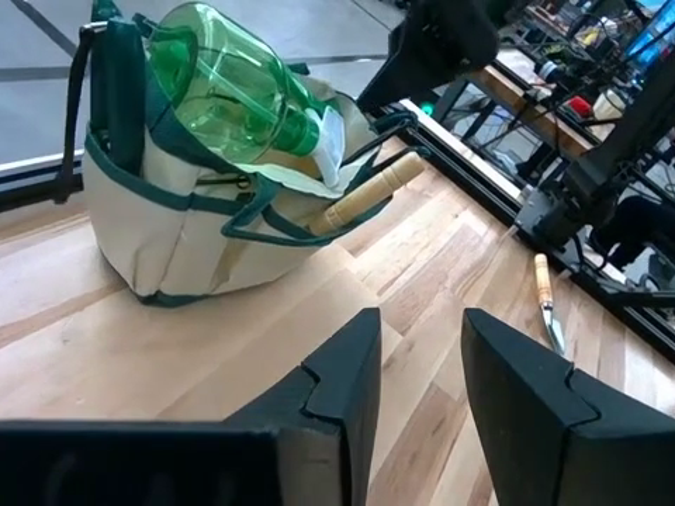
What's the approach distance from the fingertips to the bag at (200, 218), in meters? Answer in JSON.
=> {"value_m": 0.160}
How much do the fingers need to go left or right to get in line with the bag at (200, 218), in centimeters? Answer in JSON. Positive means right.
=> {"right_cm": -11.5}
